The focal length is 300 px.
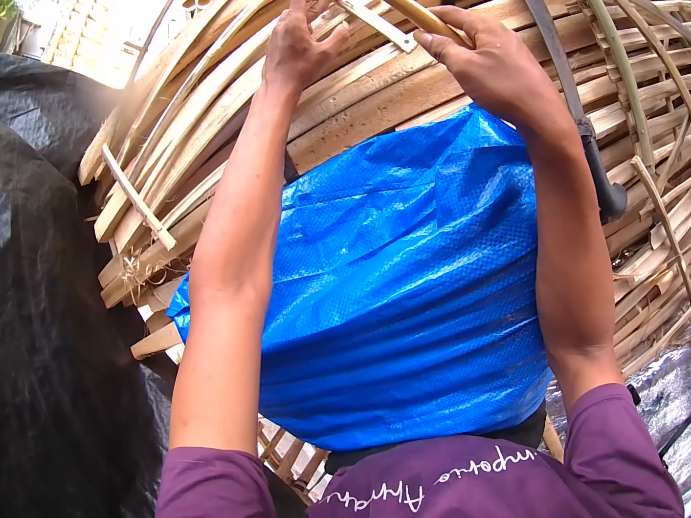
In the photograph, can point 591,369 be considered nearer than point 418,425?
Yes

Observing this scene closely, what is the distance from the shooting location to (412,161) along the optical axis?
0.326 m

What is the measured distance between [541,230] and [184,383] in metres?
0.300

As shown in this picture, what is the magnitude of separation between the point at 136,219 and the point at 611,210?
0.757 metres

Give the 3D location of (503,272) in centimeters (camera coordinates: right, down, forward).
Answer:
(14.5, 1.4, 25.0)

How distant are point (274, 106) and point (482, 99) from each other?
0.206 m

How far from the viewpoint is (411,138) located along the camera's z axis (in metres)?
0.310

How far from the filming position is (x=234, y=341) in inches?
8.02

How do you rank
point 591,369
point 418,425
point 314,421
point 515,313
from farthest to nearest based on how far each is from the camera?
point 314,421
point 418,425
point 515,313
point 591,369

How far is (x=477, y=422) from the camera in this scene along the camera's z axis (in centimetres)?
31.2

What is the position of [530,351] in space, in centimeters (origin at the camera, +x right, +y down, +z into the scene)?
(20.9, 11.0, 28.6)

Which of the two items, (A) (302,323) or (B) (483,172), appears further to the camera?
(A) (302,323)

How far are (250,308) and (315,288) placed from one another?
0.145 m

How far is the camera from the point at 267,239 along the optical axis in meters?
0.265

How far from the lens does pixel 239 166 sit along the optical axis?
25.8 centimetres

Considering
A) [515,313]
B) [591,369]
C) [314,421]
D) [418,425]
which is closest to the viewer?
[591,369]

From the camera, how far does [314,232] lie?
0.364 meters

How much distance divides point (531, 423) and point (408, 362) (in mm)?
273

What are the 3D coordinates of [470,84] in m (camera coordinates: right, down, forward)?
(0.083, -0.118, 0.165)

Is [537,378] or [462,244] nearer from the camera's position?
[462,244]

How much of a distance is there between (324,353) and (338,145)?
0.837 feet

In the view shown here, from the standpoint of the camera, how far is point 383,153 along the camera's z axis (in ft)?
1.105

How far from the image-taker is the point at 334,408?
37.7cm
